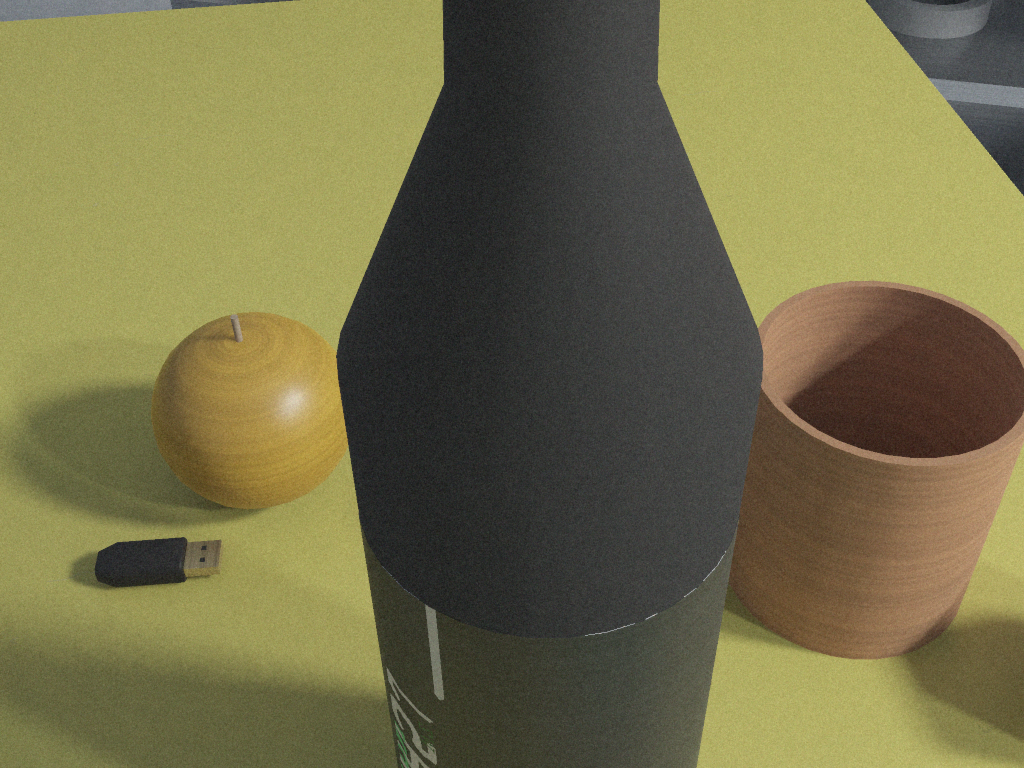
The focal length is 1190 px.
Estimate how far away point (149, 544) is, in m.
0.408
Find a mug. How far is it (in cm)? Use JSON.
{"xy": [861, 514], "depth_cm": 33.7}
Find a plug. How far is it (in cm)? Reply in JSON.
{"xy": [157, 561], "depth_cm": 40.2}
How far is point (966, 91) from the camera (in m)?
0.937
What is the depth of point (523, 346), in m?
0.177
